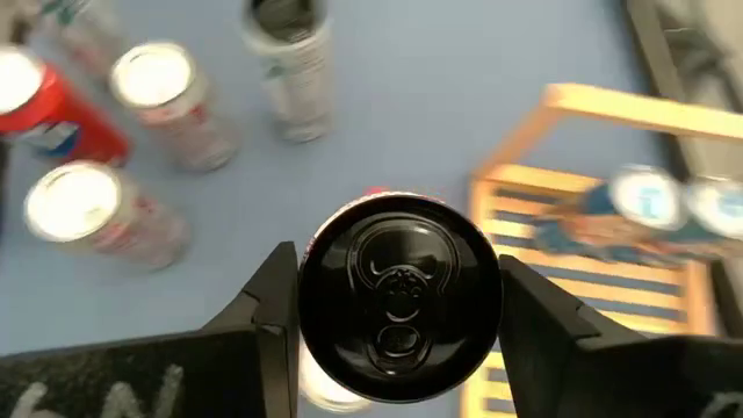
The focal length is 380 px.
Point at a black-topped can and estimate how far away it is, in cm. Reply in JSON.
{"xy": [401, 288], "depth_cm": 10.0}
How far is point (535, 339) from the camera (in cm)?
8.8
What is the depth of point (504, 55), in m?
0.477
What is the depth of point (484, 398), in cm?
33.9
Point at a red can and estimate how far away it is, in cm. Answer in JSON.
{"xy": [50, 121], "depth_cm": 28.5}
